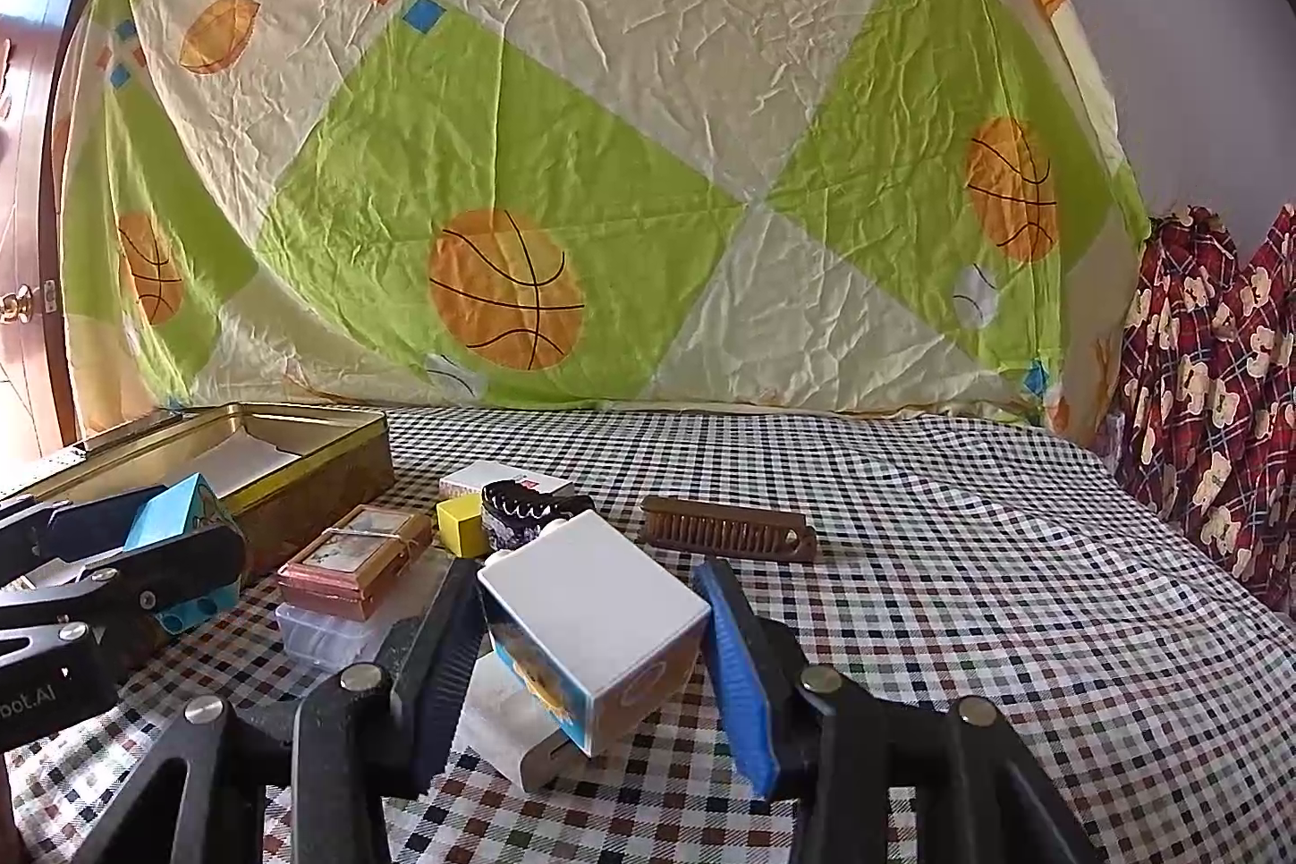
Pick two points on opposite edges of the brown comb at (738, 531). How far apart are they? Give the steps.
True size ~ 9.4 cm
Opposite edges: (644, 520), (816, 541)
Apparent size = sqrt((816 - 644)**2 + (541 - 520)**2) = 173 px
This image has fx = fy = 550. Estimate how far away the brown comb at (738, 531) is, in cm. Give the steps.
Distance = focal length * true size / apparent size = 550 * 9.4 / 173 = 29.9 cm
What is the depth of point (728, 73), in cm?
42.5
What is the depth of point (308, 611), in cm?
19.2
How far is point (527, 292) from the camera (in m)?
0.505
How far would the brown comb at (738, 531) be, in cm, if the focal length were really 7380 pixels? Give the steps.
Distance = focal length * true size / apparent size = 7380 * 9.4 / 173 = 401.0 cm
